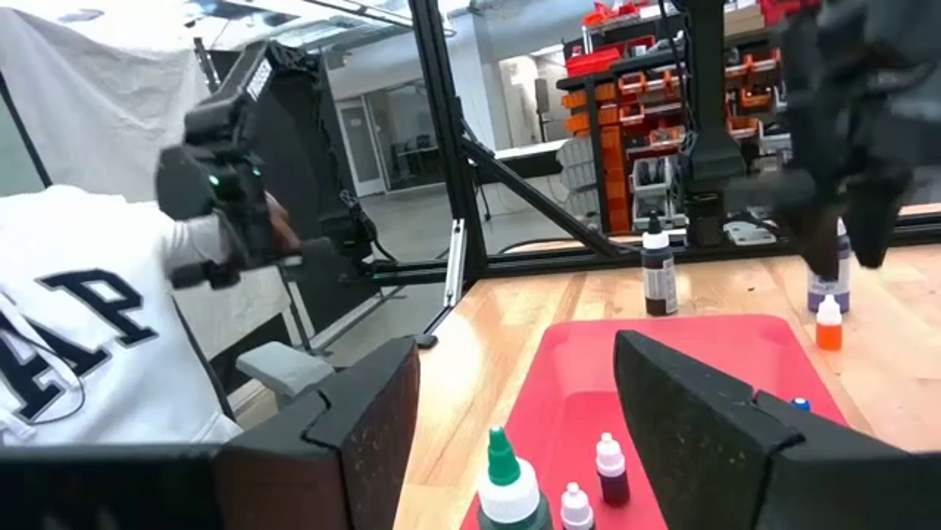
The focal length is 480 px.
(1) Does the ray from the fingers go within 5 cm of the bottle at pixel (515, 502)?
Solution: nope
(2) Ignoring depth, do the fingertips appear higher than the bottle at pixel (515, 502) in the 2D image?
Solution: Yep.
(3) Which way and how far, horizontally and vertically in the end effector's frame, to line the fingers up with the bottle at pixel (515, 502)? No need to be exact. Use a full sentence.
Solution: The sideways and vertical offset from the gripper's axis to the bottle at pixel (515, 502) is 1 cm right and 13 cm down.
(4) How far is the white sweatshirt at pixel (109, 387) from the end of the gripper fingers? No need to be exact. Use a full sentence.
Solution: The gap between the jaw tips and the white sweatshirt is about 43 cm.
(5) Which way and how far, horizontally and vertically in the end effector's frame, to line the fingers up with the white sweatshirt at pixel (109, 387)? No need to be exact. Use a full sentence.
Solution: The in-plane displacement from the gripper axis to the white sweatshirt at pixel (109, 387) amounts to 31 cm left and 18 cm down.
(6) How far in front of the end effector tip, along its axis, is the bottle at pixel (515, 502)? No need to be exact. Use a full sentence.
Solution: Only counting the approach direction, the bottle at pixel (515, 502) is forward of the fingertip plane by 8 cm.
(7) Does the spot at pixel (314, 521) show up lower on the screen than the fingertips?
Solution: Yep.
